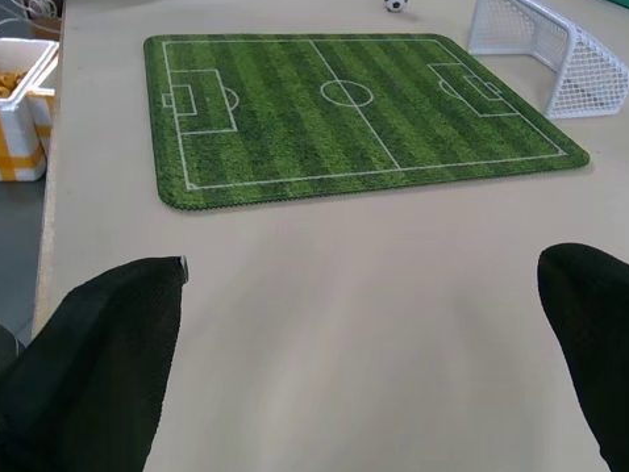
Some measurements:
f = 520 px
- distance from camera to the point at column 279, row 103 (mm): 304
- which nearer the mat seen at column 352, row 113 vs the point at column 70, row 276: point at column 70, row 276
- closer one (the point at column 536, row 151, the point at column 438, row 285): point at column 438, row 285
